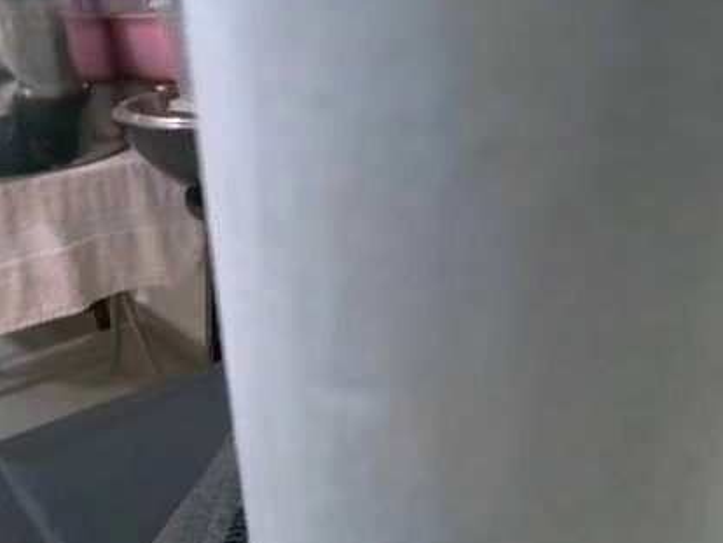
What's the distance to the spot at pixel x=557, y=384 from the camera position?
50 millimeters
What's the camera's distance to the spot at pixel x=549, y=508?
54 millimeters
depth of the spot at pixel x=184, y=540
68 millimeters
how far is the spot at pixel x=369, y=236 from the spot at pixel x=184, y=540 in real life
39 millimeters
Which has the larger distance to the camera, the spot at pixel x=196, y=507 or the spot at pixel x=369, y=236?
the spot at pixel x=196, y=507
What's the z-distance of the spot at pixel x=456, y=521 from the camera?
55 millimeters
